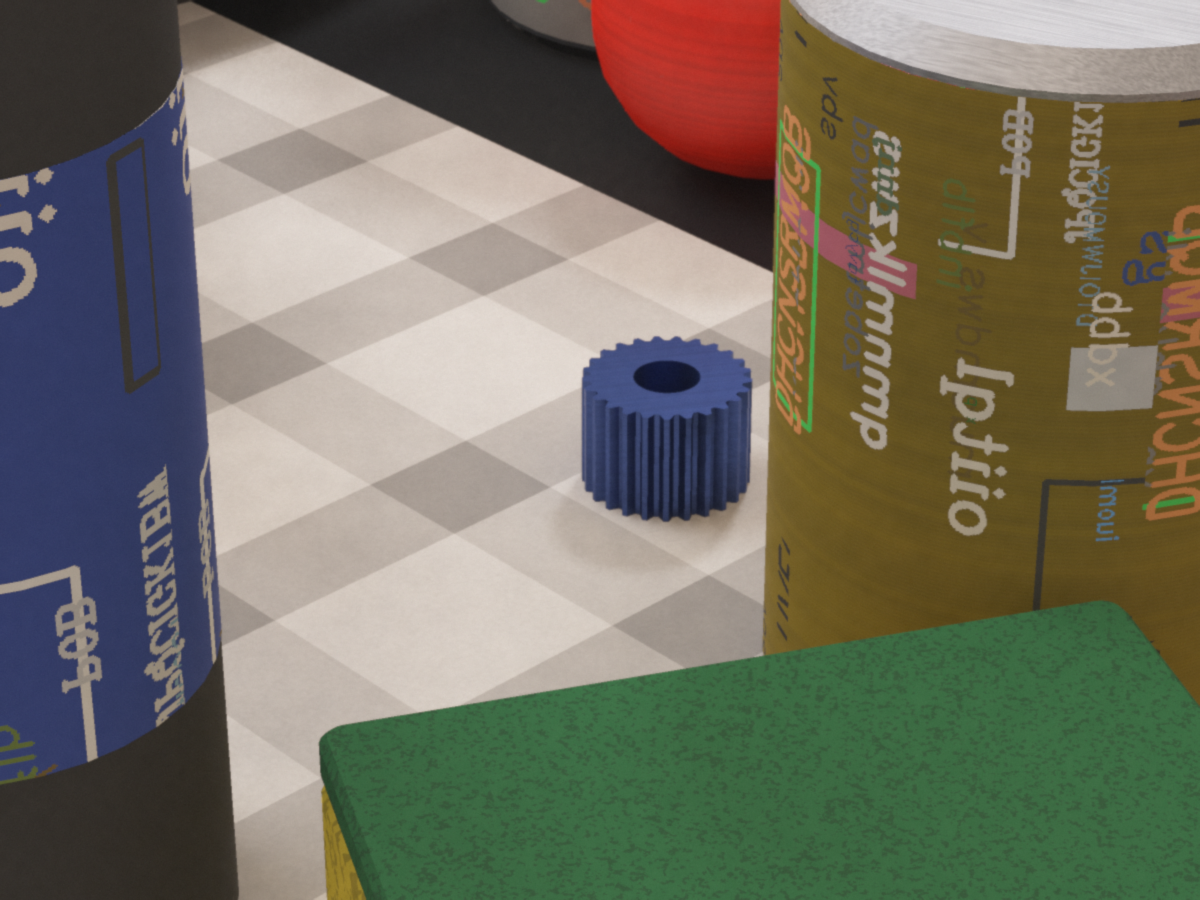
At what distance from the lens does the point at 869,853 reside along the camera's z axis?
1.217ft

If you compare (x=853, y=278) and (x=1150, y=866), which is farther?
(x=853, y=278)

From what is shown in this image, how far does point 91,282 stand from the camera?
0.360m

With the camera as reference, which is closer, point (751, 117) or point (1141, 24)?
point (1141, 24)

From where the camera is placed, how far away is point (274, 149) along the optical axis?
0.622 m

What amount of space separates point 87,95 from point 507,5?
12.54 inches

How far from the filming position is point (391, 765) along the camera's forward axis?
38.5cm

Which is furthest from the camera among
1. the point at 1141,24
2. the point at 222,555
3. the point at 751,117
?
the point at 751,117

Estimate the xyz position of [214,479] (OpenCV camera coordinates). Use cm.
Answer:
(-6.0, 0.5, 52.0)

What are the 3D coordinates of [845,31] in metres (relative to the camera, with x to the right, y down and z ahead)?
(0.029, -0.050, 0.402)

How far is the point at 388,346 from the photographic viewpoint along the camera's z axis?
556mm

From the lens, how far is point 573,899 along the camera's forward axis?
364mm

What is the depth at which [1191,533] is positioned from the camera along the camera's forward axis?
16.57 inches

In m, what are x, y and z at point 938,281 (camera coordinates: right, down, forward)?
(0.041, -0.020, 0.406)

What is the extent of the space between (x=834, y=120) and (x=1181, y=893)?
10.4 cm

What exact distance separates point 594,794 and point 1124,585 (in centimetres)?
8.1

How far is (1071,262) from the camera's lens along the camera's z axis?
399 millimetres

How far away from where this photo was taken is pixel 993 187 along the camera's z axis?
396 mm

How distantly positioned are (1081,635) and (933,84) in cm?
7.0

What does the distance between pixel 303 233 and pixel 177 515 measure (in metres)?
0.211

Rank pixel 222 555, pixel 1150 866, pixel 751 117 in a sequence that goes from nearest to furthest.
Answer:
pixel 1150 866
pixel 222 555
pixel 751 117

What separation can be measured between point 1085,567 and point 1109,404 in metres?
0.023

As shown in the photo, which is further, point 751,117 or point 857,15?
point 751,117
